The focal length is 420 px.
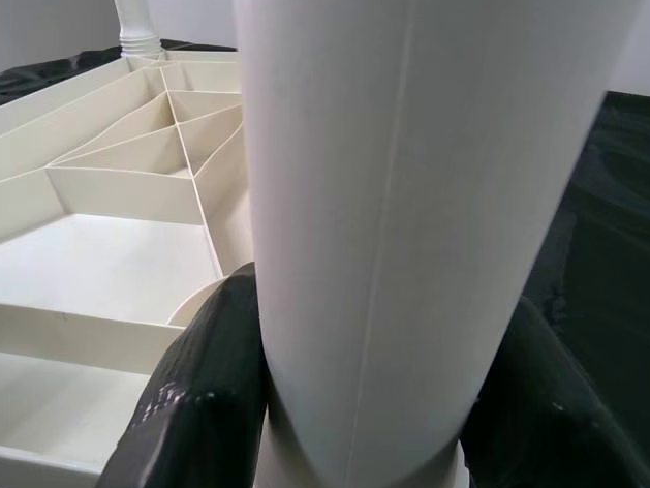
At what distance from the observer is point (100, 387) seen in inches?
7.04

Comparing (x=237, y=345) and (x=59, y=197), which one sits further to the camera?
(x=59, y=197)

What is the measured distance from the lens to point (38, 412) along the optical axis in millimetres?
170

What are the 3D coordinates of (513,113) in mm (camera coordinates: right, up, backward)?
(21, 15, -47)

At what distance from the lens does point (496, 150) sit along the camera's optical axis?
49 mm

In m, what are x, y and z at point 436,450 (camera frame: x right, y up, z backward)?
(0.017, -0.031, -0.063)

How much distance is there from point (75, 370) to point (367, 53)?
198 millimetres

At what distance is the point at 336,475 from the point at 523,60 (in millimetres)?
61

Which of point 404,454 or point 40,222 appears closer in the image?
point 404,454

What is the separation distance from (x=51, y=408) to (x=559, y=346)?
19.0 cm

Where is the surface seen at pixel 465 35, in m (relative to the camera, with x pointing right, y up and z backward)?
(0.014, 0.021, -0.042)

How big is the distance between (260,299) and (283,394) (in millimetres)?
15

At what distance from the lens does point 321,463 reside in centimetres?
6.4

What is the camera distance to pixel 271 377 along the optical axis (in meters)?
0.062

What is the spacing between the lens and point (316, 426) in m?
0.060

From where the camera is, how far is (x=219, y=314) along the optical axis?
0.215 feet

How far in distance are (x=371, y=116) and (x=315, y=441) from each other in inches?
1.83

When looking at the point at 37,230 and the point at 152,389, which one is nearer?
the point at 152,389

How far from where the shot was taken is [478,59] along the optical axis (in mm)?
44

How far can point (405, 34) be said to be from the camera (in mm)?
41

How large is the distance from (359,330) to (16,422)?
0.181m
